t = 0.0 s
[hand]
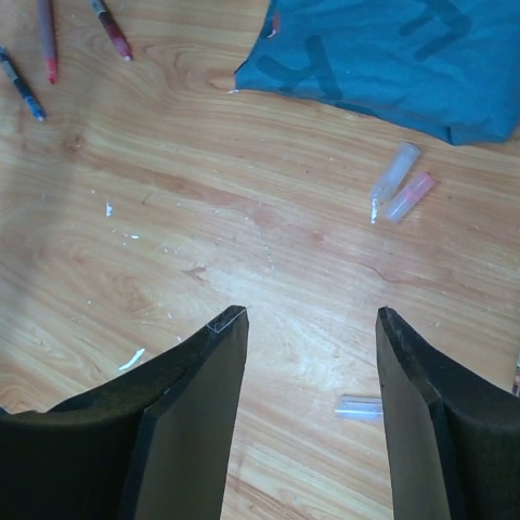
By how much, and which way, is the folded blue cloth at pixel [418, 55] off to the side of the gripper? For the folded blue cloth at pixel [418, 55]: 2.2 inches right.
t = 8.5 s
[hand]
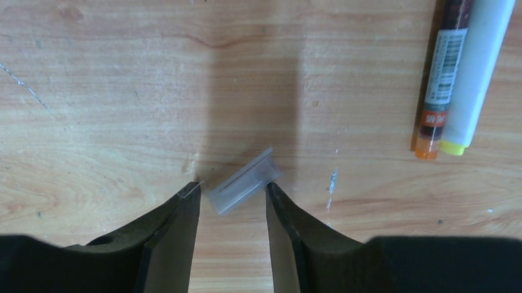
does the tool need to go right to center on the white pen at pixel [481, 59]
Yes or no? Yes.
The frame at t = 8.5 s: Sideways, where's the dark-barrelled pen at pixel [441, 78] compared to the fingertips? Something like 3.5 inches right.
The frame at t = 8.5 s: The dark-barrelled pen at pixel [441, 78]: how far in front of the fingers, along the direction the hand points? Close to 0.7 inches.
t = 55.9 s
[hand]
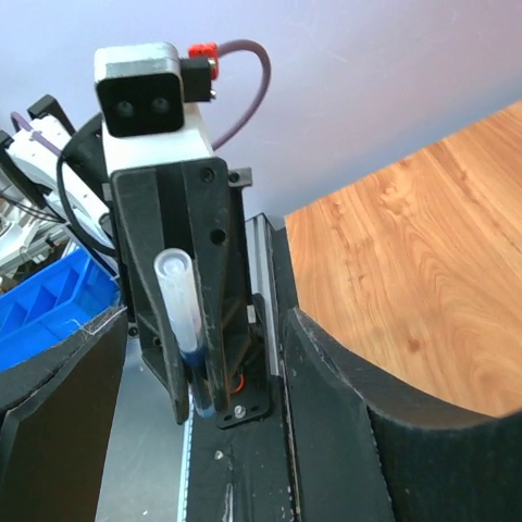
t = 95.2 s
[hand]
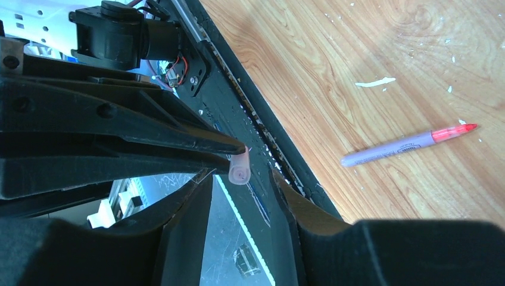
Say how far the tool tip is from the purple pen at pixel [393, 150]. 5.6 inches, roughly.
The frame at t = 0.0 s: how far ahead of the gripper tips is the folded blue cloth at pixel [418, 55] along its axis About 7.1 inches.
